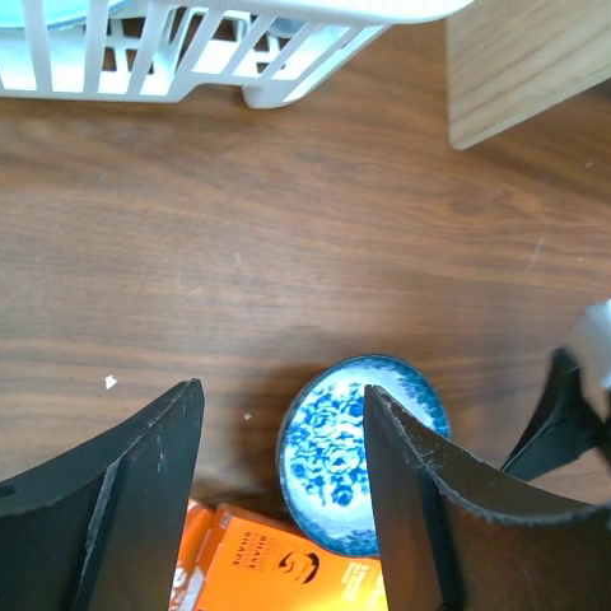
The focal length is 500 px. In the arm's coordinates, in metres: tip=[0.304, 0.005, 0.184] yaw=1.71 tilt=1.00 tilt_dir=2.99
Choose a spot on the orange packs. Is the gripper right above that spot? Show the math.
Orange packs: at (275, 567)
Where the gripper would land: (178, 374)
Error right in the picture ≈ 0.048 m
Error up in the picture ≈ -0.106 m
Picture right, in the arm's axes = (cos(yaw), sin(yaw)) = (cos(1.71), sin(1.71)) = (-0.139, 0.990)
Picture up, in the arm's axes = (-sin(yaw), cos(yaw)) = (-0.990, -0.139)
Move = error right × picture right + error up × picture up = 0.048 × (-0.139, 0.990) + (-0.106) × (-0.990, -0.139) = (0.098, 0.062) m
Goal = tip + move = (0.304, 0.005) + (0.098, 0.062) = (0.402, 0.067) m
Distance to move = √(0.098² + 0.062²) = 0.116 m
Lined up (within 0.02 m)? 0.116 ≥ 0.02, so no
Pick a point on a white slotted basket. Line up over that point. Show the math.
White slotted basket: at (149, 38)
Where the gripper would land: (178, 374)
Error right in the picture ≈ -0.035 m
Error up in the picture ≈ 0.146 m
Picture right, in the arm's axes = (cos(yaw), sin(yaw)) = (cos(1.71), sin(1.71)) = (-0.139, 0.990)
Picture up, in the arm's axes = (-sin(yaw), cos(yaw)) = (-0.990, -0.139)
Move = error right × picture right + error up × picture up = -0.035 × (-0.139, 0.990) + 0.146 × (-0.990, -0.139) = (-0.140, -0.055) m
Goal = tip + move = (0.304, 0.005) + (-0.140, -0.055) = (0.164, -0.050) m
Distance to move = √((-0.140)² + (-0.055)²) = 0.150 m
Already lined up (within 0.02 m)? 0.150 ≥ 0.02, so no
